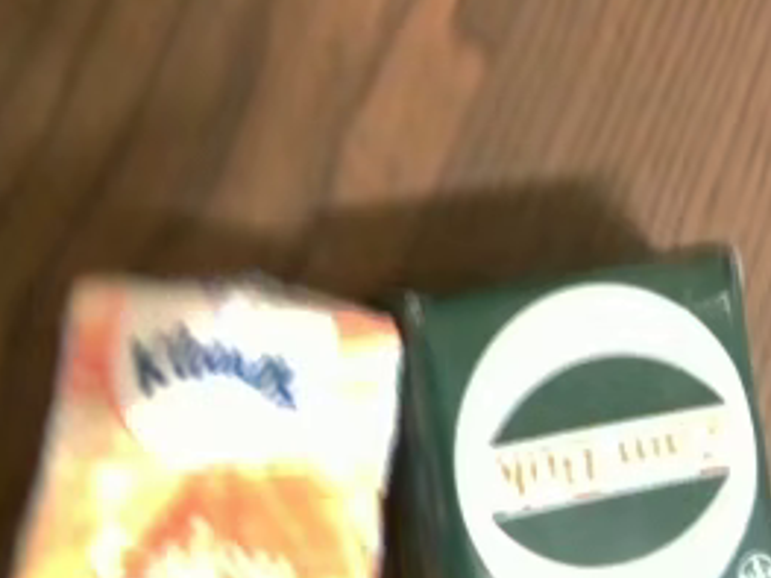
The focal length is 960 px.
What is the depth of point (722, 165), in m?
0.207
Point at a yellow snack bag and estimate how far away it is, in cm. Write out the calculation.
Position in the image: (200, 553)
Endpoints: (39, 486), (380, 523)
Size in the image = √((380 - 39)² + (523 - 486)²) = 343 px
True size ≈ 5.3 cm
Distance = focal length × true size / size in the image = 960 × 5.3 / 343 = 14.8 cm
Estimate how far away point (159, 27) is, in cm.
18.2
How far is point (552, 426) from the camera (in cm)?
16.3
